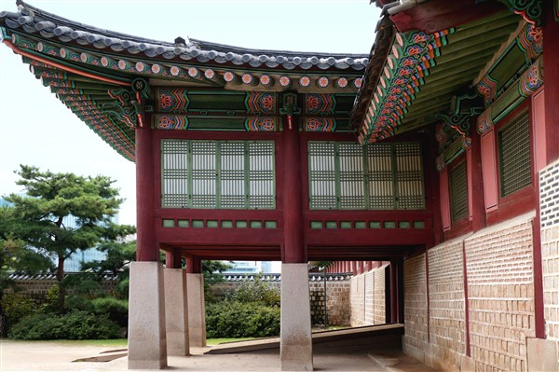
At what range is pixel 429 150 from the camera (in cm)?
1566

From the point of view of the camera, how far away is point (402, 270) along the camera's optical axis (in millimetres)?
20047

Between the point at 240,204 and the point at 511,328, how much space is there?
7.00m

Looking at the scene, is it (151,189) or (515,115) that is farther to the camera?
(151,189)

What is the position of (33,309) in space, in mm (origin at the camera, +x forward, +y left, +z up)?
(30078, 9691, -4836)

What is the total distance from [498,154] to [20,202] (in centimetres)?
2237

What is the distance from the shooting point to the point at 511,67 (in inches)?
407

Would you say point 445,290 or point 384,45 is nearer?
point 384,45

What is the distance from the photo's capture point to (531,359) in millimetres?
8781

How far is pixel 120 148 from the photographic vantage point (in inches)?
770

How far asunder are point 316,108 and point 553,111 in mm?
7821

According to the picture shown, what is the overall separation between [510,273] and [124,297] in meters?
22.5

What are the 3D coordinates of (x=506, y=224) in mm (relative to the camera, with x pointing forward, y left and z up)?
(10281, -3050, -513)

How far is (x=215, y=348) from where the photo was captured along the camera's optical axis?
19188mm

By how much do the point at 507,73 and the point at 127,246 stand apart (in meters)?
22.4

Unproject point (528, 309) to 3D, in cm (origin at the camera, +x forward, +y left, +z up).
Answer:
(900, -293, -145)

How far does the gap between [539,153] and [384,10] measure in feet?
9.63

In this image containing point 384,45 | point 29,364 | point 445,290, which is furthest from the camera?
point 29,364

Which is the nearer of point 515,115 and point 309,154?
point 515,115

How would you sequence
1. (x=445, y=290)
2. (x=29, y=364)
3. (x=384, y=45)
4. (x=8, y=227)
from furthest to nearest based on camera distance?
(x=8, y=227) → (x=29, y=364) → (x=445, y=290) → (x=384, y=45)

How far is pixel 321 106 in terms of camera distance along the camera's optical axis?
51.0 ft

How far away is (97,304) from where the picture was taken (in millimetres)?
28328

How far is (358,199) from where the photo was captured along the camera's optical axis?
51.0 feet
